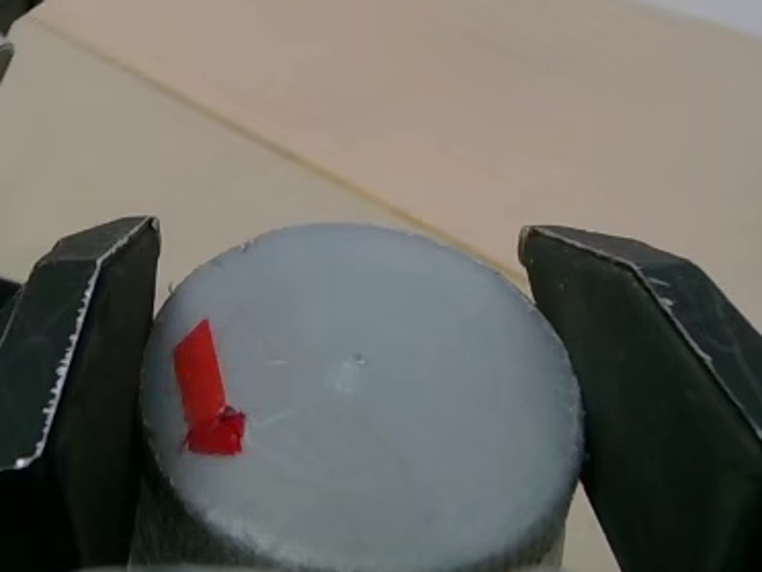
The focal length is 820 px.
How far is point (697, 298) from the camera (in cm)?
7.2
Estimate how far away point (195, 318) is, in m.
0.090
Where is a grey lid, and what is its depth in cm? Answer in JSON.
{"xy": [402, 470], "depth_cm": 7.4}
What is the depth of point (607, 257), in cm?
8.3
